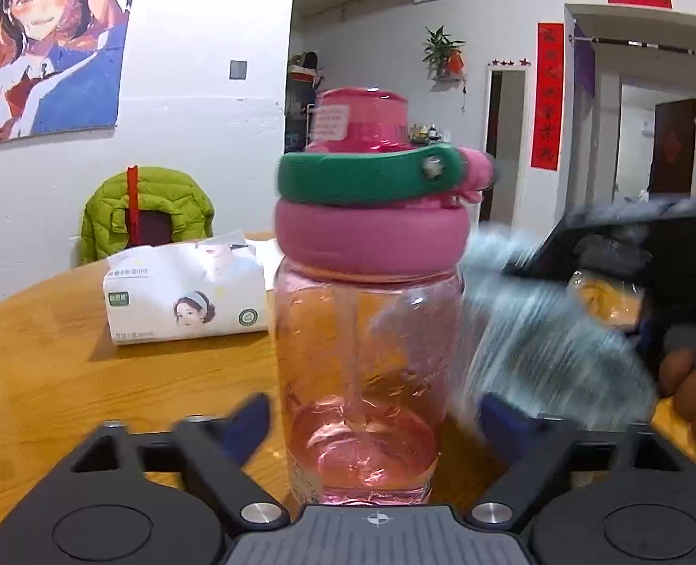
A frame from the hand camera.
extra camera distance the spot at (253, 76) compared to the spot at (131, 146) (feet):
1.0
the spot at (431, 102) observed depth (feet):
9.6
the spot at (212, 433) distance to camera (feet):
0.3
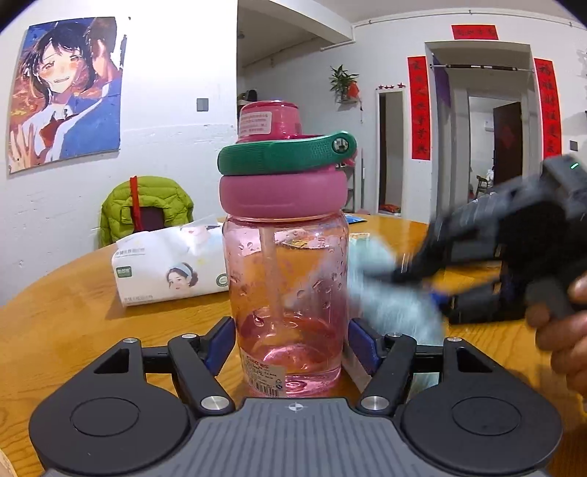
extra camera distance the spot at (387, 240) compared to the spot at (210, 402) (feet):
1.6
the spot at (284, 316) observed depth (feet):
0.4
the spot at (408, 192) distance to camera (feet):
8.6
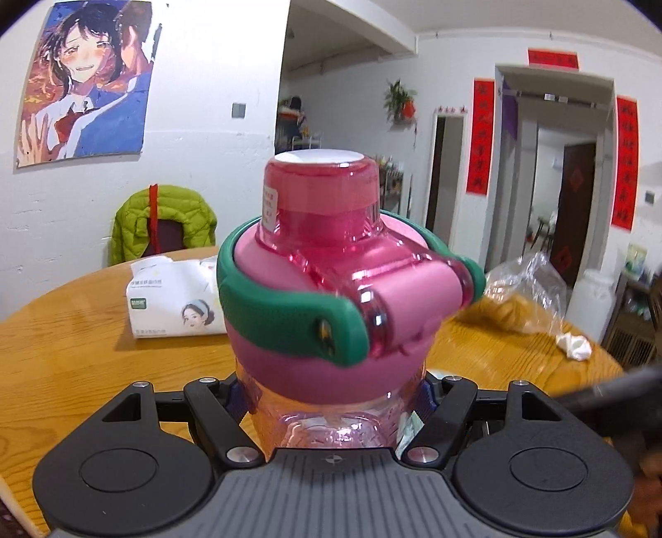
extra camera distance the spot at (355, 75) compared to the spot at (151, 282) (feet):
8.4
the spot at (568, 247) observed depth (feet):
10.8
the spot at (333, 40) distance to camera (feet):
8.4
